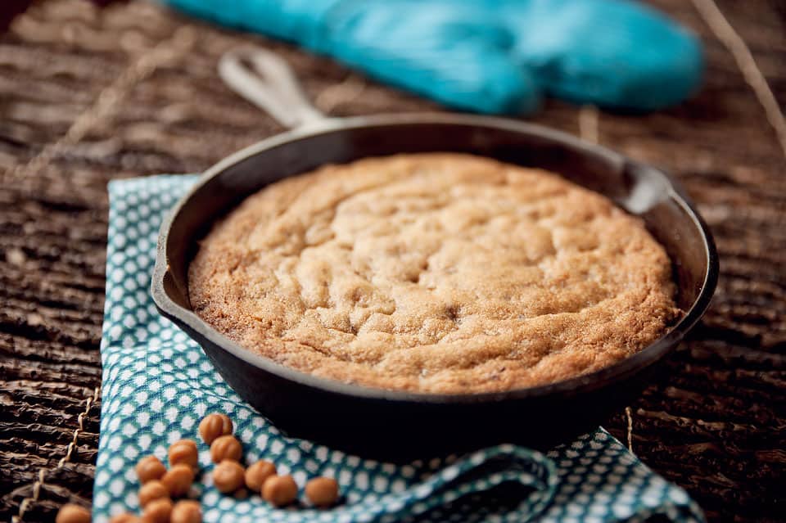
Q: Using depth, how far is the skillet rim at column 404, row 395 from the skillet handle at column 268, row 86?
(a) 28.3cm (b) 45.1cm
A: a
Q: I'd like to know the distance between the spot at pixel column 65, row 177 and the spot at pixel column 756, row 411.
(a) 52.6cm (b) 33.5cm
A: b
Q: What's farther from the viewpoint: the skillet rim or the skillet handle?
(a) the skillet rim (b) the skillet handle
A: b
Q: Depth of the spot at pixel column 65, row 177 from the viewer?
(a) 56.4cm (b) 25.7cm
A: a
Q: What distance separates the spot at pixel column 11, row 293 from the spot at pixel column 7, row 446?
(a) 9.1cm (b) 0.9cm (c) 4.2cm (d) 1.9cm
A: a
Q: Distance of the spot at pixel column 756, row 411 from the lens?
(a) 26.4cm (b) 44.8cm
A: b
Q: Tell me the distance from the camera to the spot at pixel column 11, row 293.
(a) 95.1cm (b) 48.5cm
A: b
